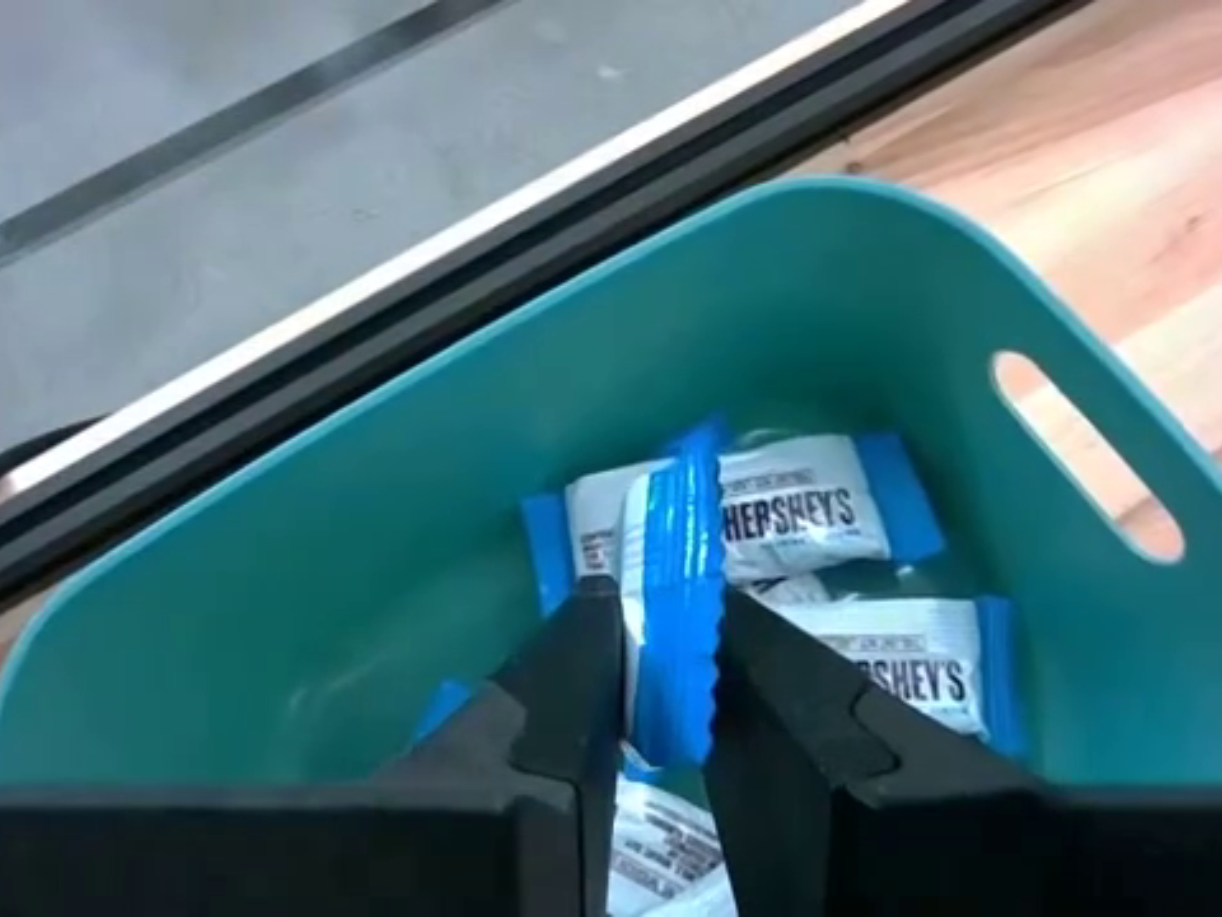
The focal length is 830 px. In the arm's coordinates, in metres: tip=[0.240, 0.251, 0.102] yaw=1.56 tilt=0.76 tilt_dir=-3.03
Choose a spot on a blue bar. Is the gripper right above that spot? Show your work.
Blue bar: pixel (675, 599)
Where the gripper would land: (656, 609)
Gap right in the image ≈ 0.003 m
Gap up in the image ≈ -0.004 m
Image right, in the arm's axes = (cos(yaw), sin(yaw)) = (cos(1.56), sin(1.56)) = (0.011, 1.000)
Image up, in the arm's axes = (-sin(yaw), cos(yaw)) = (-1.000, 0.011)
Move = gap right × image right + gap up × image up = 0.003 × (0.011, 1.000) + (-0.004) × (-1.000, 0.011) = (0.004, 0.003) m
New position = tip + move = (0.240, 0.251) + (0.004, 0.003) = (0.244, 0.254) m
Distance to move = √(0.004² + 0.003²) = 0.005 m
Lined up (within 0.02 m)? 0.005 < 0.02, so yes
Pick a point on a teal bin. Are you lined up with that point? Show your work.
Teal bin: pixel (398, 459)
Where the gripper would land: (656, 609)
Gap right in the image ≈ -0.052 m
Gap up in the image ≈ 0.042 m
Image right, in the arm's axes = (cos(yaw), sin(yaw)) = (cos(1.56), sin(1.56)) = (0.011, 1.000)
Image up, in the arm's axes = (-sin(yaw), cos(yaw)) = (-1.000, 0.011)
Move = gap right × image right + gap up × image up = -0.052 × (0.011, 1.000) + 0.042 × (-1.000, 0.011) = (-0.043, -0.052) m
New position = tip + move = (0.240, 0.251) + (-0.043, -0.052) = (0.197, 0.199) m
Distance to move = √((-0.043)² + (-0.052)²) = 0.067 m
Lined up (within 0.02 m)? 0.067 ≥ 0.02, so no
